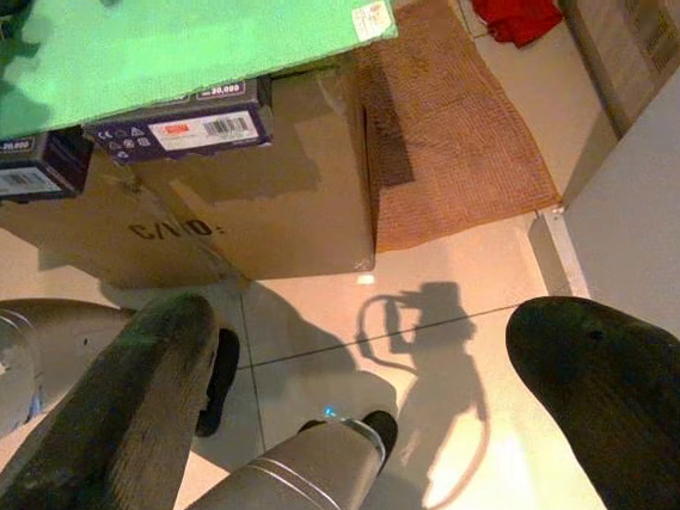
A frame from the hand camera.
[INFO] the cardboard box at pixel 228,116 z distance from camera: 34.4 centimeters
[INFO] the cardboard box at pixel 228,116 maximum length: 13.5 centimeters
